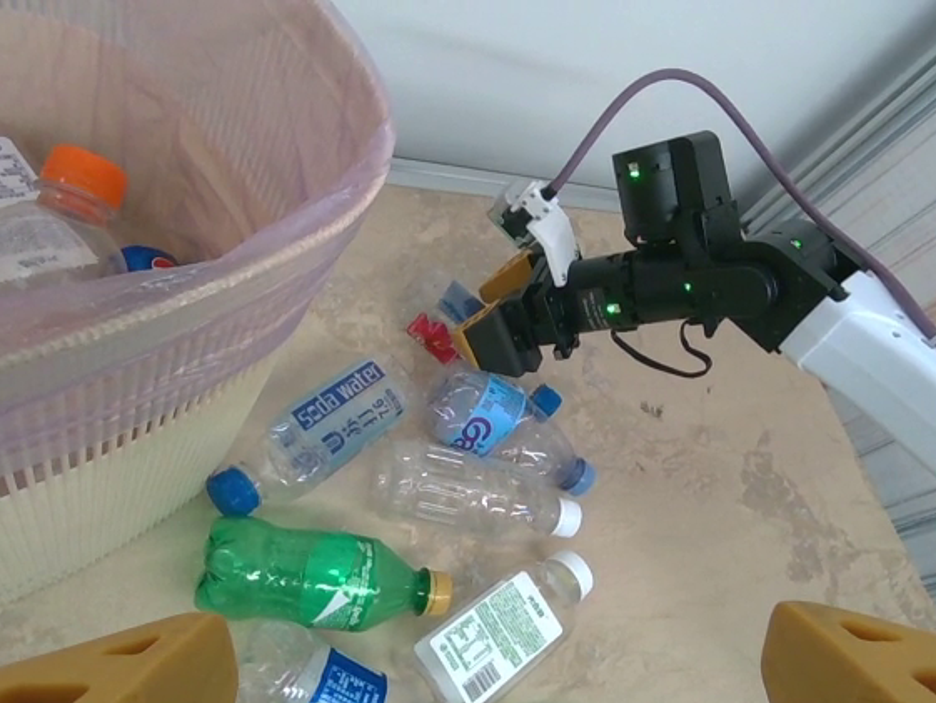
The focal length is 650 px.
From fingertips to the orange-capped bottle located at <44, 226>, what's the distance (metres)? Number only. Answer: 0.278
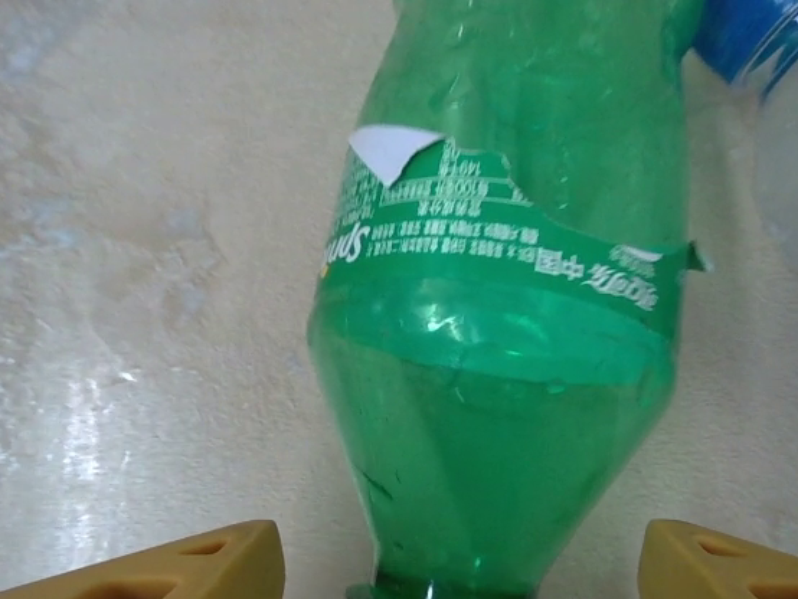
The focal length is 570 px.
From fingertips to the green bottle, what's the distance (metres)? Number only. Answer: 0.038
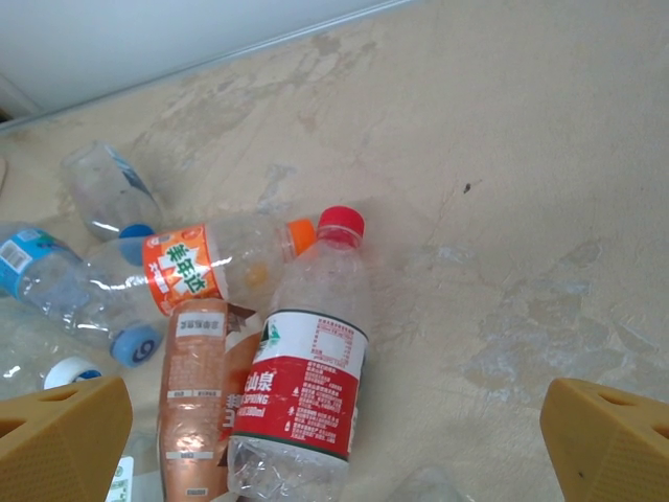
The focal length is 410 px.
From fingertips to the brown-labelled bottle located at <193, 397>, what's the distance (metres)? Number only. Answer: 0.158
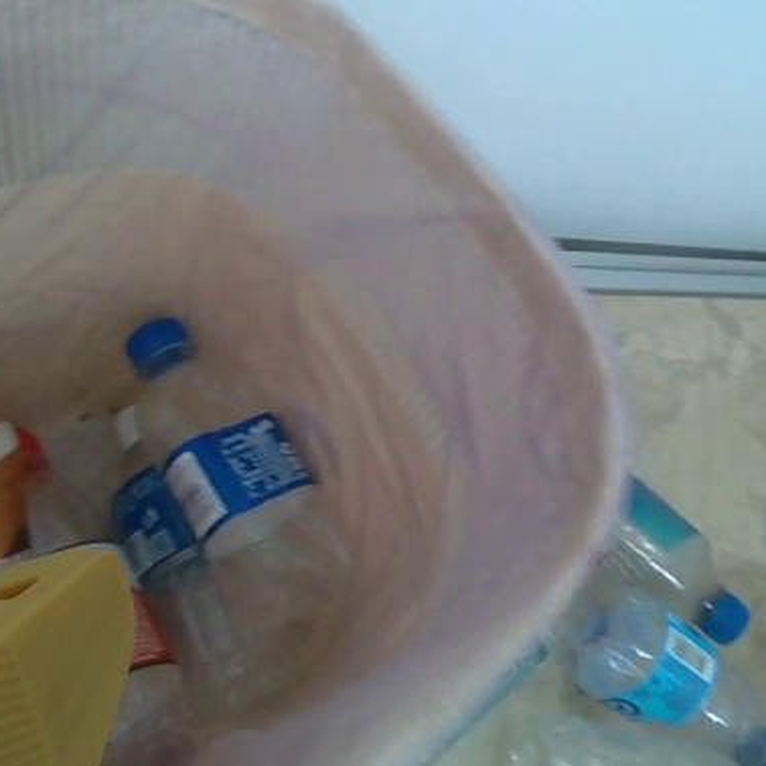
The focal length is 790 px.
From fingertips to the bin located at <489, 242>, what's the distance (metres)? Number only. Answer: 0.154
